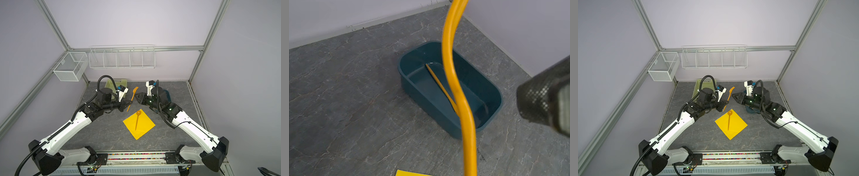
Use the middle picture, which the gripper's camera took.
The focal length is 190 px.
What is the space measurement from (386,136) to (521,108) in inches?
14.40

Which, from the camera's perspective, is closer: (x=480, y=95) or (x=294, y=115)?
(x=294, y=115)

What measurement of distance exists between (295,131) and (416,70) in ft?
0.90

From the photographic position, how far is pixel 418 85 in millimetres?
508

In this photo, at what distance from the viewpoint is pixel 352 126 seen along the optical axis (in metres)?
0.42

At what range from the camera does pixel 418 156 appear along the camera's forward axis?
396 mm

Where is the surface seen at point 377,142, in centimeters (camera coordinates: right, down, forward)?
(-10.2, 10.4, 40.3)

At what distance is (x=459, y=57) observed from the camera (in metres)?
0.51

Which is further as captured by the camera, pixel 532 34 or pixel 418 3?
pixel 418 3

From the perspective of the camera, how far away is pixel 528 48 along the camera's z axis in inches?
25.40

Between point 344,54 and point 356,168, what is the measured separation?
0.906 ft

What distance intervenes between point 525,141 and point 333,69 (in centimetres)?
49.5

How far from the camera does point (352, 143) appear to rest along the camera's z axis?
39.6 cm

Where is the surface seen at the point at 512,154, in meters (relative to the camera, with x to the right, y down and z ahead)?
(0.204, 0.150, 0.428)

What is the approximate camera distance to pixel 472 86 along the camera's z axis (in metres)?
0.51

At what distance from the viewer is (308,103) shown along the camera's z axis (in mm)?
436

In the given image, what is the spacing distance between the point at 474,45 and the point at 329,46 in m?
0.41

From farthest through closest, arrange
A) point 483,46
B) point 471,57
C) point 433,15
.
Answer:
point 433,15, point 483,46, point 471,57

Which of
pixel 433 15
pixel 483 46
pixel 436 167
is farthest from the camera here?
pixel 433 15

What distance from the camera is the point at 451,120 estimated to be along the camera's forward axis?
38.8 centimetres

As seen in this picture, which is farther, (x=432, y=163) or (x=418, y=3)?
(x=418, y=3)

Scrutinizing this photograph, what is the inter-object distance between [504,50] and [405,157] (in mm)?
544

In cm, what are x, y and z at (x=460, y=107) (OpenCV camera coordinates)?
(1.4, 0.8, 8.0)
